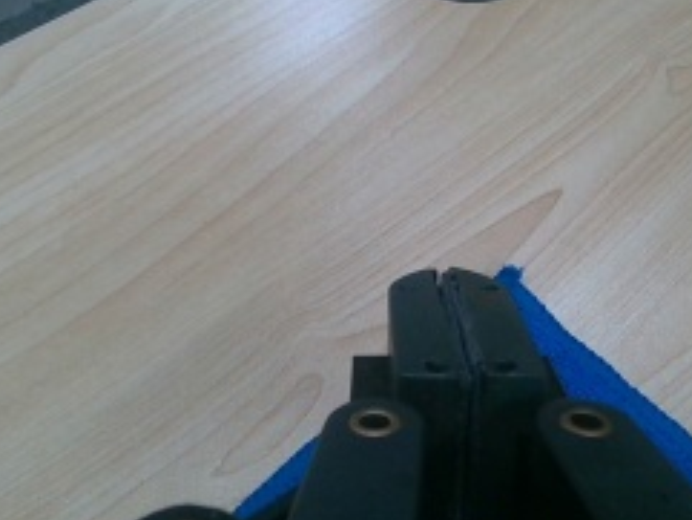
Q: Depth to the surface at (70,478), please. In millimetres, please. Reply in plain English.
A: About 160 millimeters.
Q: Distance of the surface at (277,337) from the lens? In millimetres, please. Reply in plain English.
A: Around 177 millimeters.
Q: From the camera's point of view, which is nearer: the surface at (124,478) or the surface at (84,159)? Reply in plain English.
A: Looks like the surface at (124,478).
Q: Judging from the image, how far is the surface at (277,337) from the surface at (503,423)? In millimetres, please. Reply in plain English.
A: About 105 millimeters.
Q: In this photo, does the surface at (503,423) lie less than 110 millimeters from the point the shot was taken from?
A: yes
